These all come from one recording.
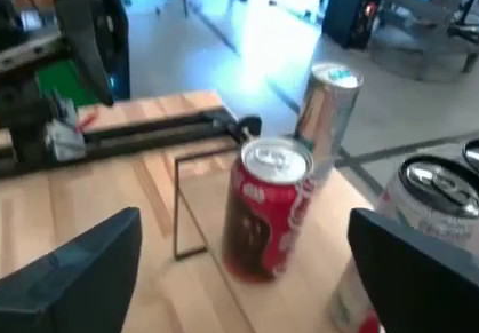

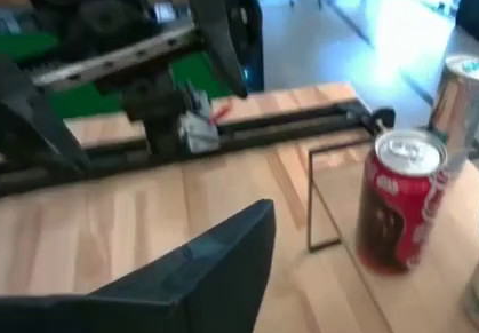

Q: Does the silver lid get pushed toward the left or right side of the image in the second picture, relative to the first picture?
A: Right.
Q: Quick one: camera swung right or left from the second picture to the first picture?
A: Right.
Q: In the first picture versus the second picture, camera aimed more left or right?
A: Right.
